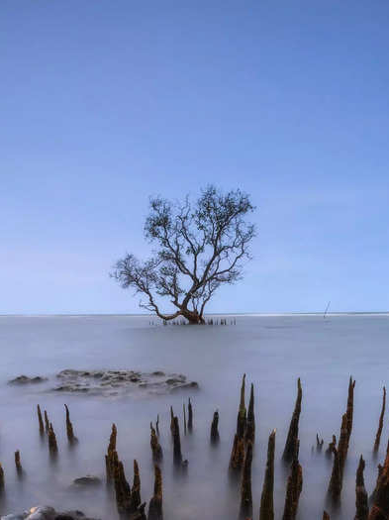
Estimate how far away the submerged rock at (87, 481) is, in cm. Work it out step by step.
Opposite edges: (72, 482), (102, 480)
Actual size ≈ 26.7 cm
Apparent size = √((102 - 72)² + (482 - 480)²) = 30 px
Focal length ≈ 400 px
Distance = focal length · actual size / apparent size = 400 · 26.7 / 30 = 356.0 cm
